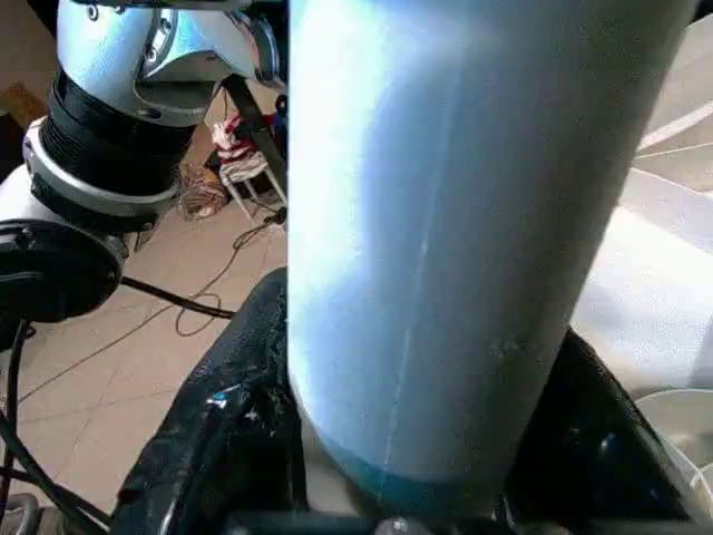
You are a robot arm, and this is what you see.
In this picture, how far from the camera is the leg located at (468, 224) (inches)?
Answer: roughly 1.9 inches
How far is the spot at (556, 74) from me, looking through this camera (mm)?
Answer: roughly 41 millimetres
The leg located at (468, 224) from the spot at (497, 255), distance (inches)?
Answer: roughly 0.2 inches
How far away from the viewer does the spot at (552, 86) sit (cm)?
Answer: roughly 4.2 centimetres
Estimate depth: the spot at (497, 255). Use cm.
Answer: roughly 5.0 centimetres
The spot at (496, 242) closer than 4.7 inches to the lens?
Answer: yes
